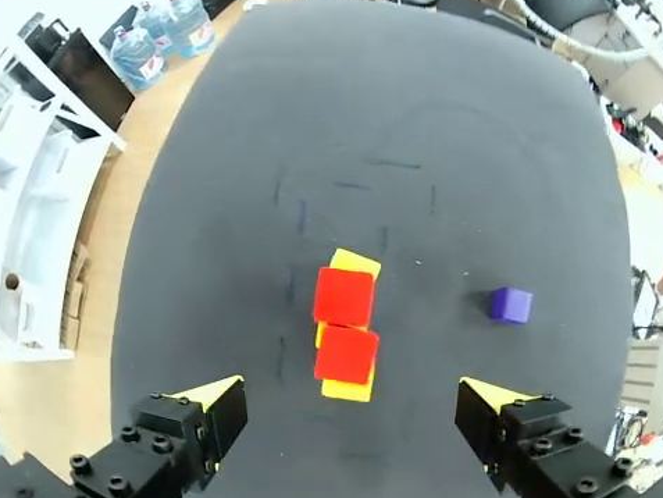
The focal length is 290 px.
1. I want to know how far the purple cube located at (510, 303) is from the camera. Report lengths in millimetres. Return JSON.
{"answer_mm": 244}
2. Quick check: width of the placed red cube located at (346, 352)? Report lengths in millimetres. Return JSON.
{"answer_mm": 31}
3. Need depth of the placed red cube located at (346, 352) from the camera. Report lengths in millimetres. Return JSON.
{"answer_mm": 155}
